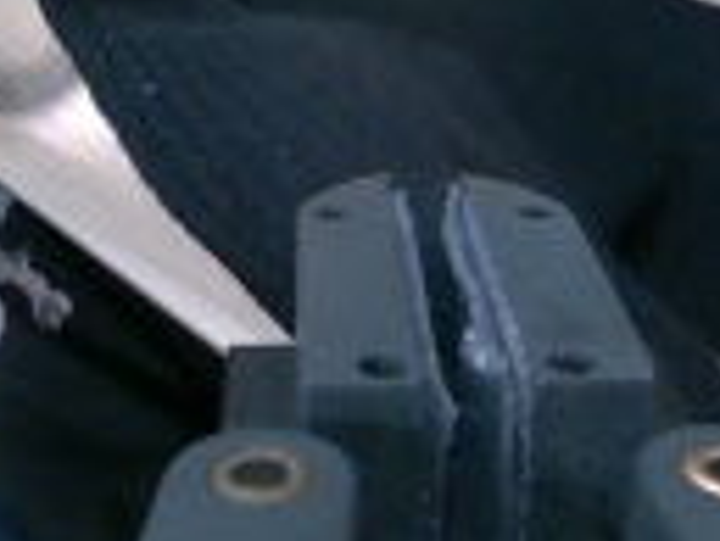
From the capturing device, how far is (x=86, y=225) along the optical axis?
327 millimetres

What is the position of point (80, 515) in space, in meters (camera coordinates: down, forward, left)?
(0.073, 0.365, 0.084)

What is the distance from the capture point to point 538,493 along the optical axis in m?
0.078

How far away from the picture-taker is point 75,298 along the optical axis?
0.406 m

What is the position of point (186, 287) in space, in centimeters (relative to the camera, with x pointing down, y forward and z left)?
(0.4, 29.7, 4.3)

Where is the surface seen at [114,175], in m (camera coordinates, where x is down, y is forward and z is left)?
(-0.026, 0.331, 0.068)

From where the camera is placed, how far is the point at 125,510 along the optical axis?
14.29 inches

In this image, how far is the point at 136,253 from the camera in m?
0.312

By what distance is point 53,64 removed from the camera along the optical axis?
0.362 m

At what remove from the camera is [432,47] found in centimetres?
28.7

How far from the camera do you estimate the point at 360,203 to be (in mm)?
107

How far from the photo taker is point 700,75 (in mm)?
247

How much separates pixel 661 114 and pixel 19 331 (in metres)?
0.263
